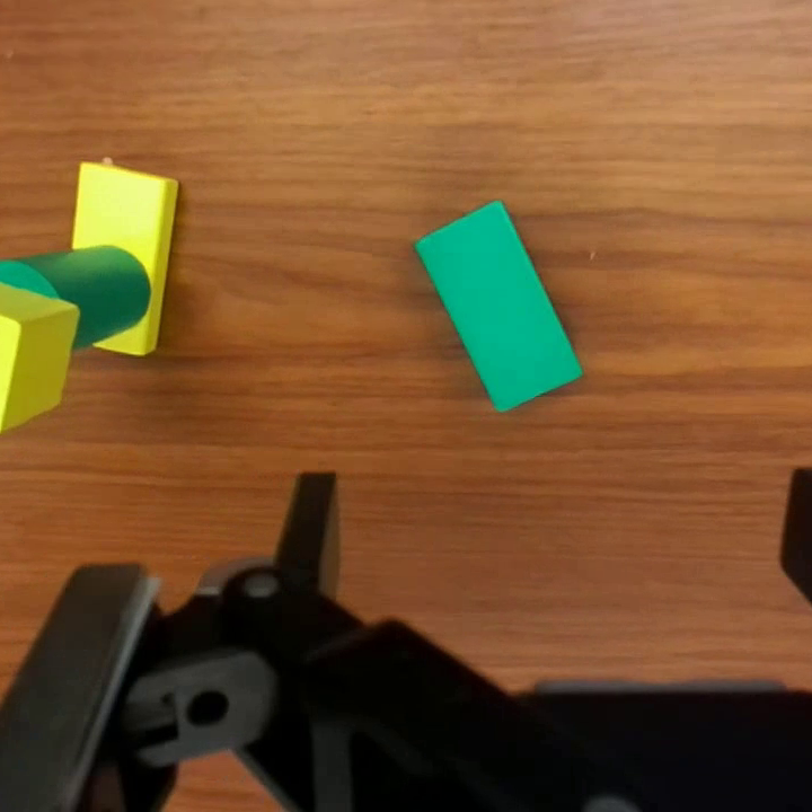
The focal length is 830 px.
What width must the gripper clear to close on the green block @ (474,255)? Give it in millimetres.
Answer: 28mm
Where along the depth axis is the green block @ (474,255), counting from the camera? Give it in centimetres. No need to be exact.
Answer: It's 25cm away.
